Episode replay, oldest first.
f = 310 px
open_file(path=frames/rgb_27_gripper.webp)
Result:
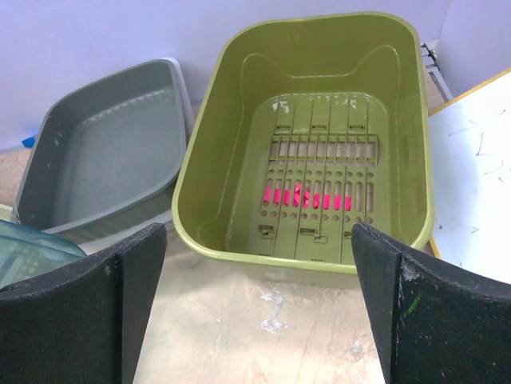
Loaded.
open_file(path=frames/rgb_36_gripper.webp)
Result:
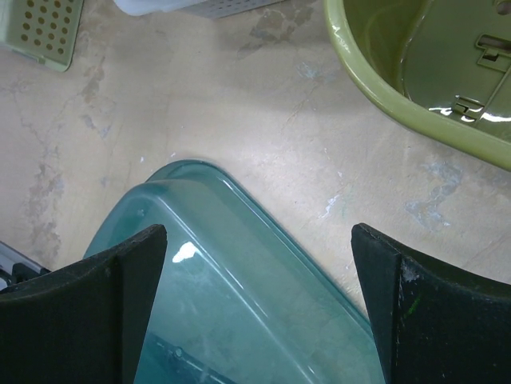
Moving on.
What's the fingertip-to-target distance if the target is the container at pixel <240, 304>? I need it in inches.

Looks like 5.5 inches.

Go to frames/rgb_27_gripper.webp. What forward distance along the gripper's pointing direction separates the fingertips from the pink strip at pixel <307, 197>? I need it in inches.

9.0 inches along the approach axis.

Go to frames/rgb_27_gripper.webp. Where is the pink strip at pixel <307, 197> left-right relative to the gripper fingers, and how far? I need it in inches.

That's 3.0 inches right.

